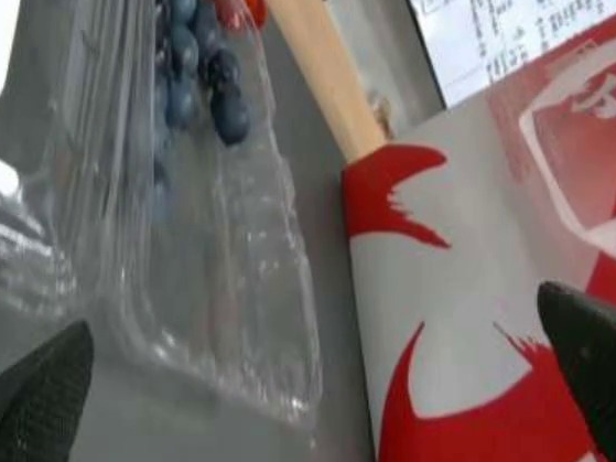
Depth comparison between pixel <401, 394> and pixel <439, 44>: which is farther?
Pixel <439, 44>.
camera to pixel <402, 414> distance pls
36.6 centimeters.
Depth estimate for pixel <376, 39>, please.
301.3 centimeters.
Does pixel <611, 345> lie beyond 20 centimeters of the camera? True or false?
False.
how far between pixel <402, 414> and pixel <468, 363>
5.1 centimeters.
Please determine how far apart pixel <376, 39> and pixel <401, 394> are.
279.6 centimeters.
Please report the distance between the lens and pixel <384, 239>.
44.3 centimeters.
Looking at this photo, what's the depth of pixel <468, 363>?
35.6 centimeters.
